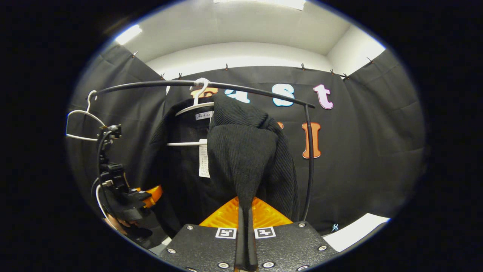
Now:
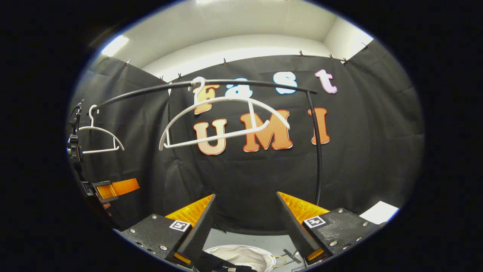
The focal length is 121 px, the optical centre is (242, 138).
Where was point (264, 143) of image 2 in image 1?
hidden
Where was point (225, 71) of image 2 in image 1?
[226, 76]
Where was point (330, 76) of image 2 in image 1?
[328, 91]
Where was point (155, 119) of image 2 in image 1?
[149, 116]
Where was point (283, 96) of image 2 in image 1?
[279, 108]
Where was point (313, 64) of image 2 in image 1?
[313, 78]
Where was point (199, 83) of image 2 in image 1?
[202, 83]
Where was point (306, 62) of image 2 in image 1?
[307, 75]
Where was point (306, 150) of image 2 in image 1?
[297, 163]
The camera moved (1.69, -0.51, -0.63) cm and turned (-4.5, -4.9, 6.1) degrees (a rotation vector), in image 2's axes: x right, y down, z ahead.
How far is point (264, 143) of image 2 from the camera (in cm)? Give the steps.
Match in image 1: hidden, so can't triangulate
Depth by eye ~ 90.6 cm
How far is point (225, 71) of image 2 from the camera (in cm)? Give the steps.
Match in image 1: (226, 76)
Lens distortion: too large to triangulate
Depth by eye ~ 103.1 cm
